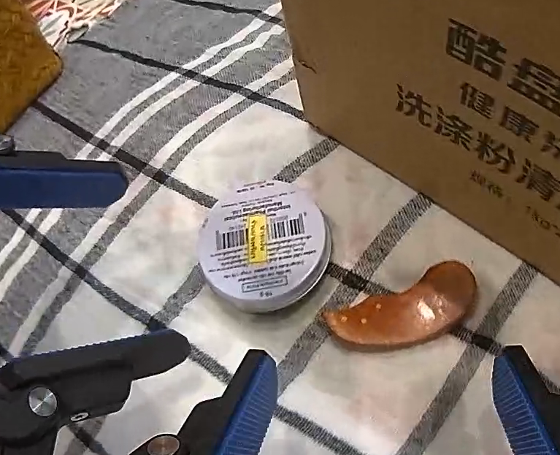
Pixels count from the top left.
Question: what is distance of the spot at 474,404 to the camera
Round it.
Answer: about 5 in

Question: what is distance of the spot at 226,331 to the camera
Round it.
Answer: about 7 in

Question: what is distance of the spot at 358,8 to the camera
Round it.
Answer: about 5 in

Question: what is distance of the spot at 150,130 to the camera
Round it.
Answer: about 9 in

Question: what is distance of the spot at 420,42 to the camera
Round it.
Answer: about 4 in

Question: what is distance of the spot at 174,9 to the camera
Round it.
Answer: about 11 in

